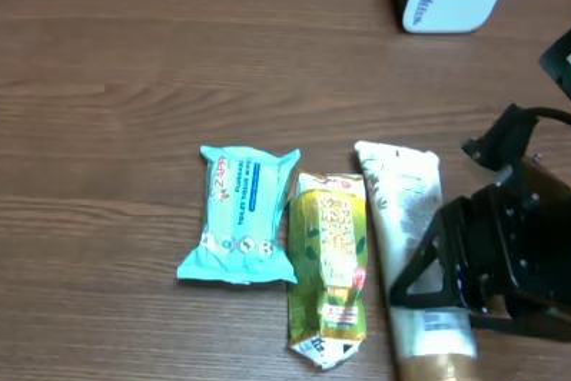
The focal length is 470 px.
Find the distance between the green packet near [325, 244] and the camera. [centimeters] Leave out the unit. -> 32.3
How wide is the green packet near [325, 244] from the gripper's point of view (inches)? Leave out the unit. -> 2.0
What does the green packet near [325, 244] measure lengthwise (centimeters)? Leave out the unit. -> 14.0
